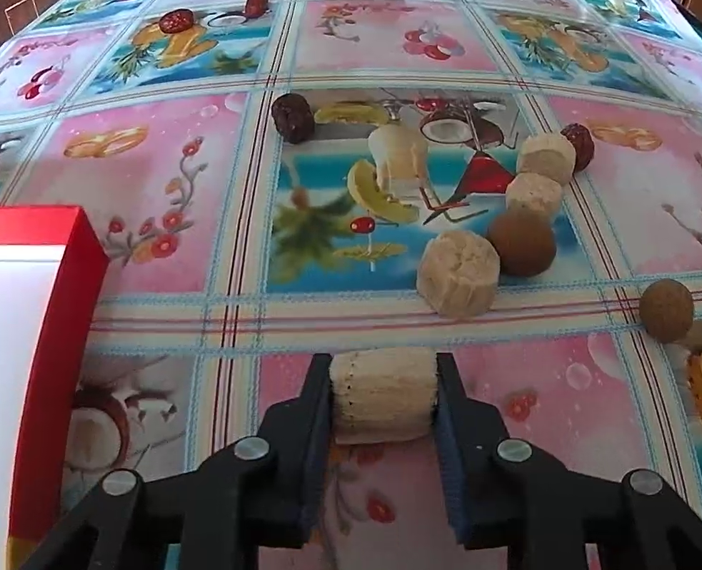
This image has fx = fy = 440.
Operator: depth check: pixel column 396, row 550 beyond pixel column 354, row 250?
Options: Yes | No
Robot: No
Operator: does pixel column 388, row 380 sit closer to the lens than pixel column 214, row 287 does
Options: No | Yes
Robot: Yes
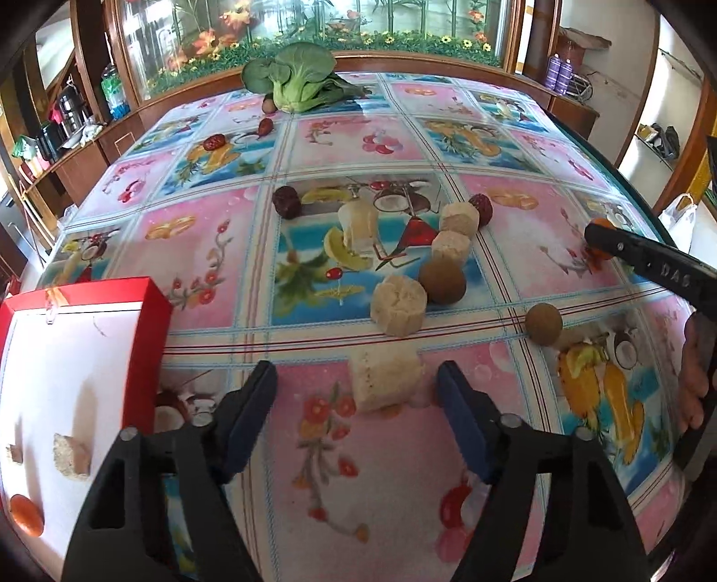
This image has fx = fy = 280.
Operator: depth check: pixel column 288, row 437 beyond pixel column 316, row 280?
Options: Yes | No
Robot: No
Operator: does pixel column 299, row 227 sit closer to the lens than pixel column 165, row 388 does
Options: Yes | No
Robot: No
